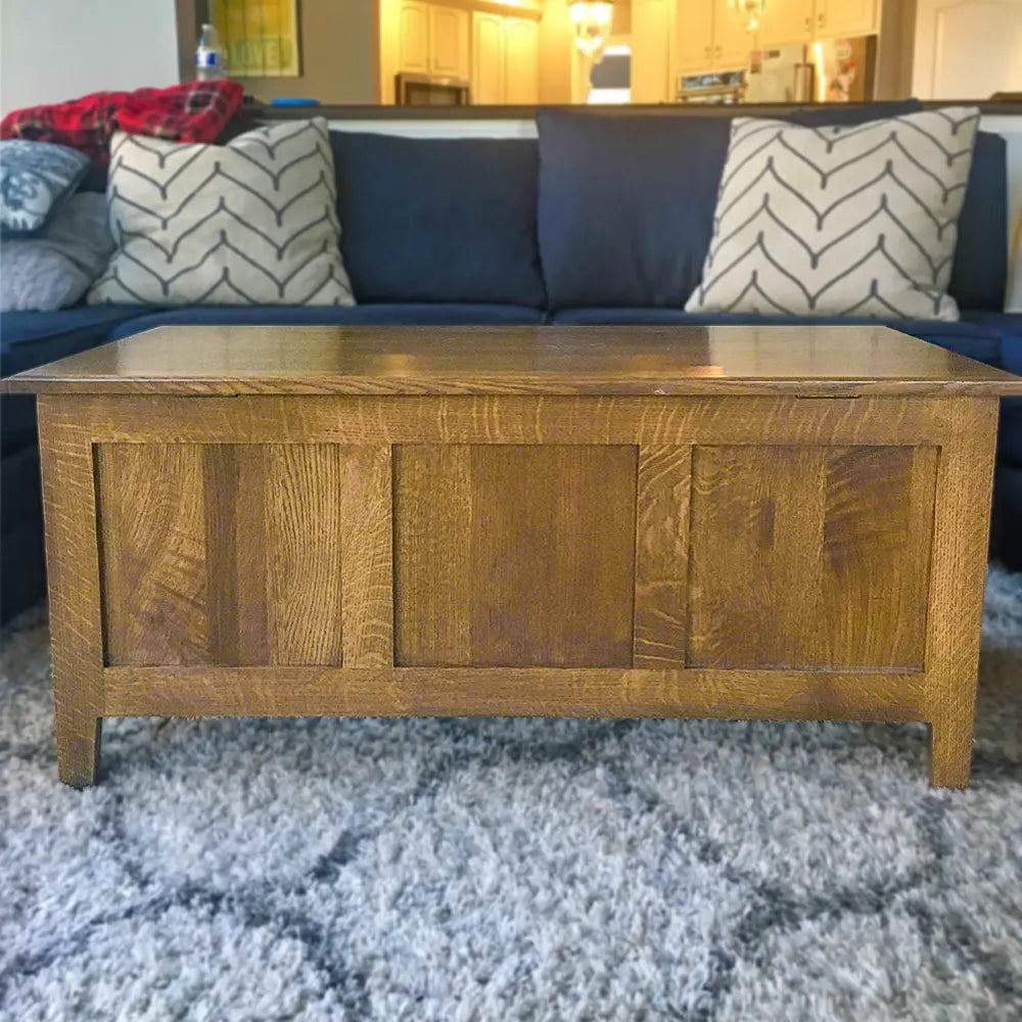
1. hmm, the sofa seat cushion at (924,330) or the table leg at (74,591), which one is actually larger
The sofa seat cushion.
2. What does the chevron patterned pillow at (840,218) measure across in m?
0.47 m.
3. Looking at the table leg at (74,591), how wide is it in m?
0.06 m.
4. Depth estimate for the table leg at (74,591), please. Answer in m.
2.09 m.
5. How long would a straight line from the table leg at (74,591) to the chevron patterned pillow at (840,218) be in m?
1.60 m.
